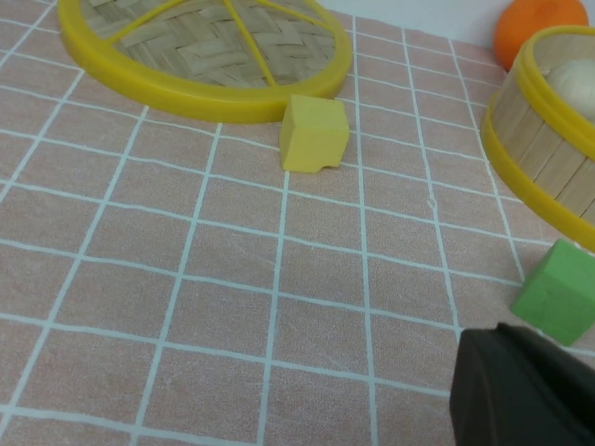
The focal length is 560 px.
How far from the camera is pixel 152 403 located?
0.750ft

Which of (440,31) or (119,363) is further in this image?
(440,31)

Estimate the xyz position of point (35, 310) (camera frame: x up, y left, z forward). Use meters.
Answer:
(-0.038, 0.116, 0.244)

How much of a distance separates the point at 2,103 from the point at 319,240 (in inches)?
8.20

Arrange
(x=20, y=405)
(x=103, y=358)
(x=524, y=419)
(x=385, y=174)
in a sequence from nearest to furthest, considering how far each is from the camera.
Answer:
(x=524, y=419), (x=20, y=405), (x=103, y=358), (x=385, y=174)

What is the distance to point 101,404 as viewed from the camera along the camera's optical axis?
8.76 inches

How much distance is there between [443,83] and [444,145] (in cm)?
9.9

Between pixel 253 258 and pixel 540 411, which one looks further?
pixel 253 258

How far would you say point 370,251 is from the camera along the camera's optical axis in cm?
32.6

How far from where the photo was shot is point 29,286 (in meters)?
0.25

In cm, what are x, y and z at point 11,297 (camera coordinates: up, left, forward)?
(-3.3, 12.7, 24.6)

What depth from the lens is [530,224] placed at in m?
0.38

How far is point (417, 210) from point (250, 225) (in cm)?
11.5

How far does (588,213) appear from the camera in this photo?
36.6 cm

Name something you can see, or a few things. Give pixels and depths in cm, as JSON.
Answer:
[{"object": "green cube", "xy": [564, 291], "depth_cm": 29.6}, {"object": "basket", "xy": [560, 154], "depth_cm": 36.6}]

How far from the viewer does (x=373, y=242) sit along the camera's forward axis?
0.33m

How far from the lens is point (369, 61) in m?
0.49

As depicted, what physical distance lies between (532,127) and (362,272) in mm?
167
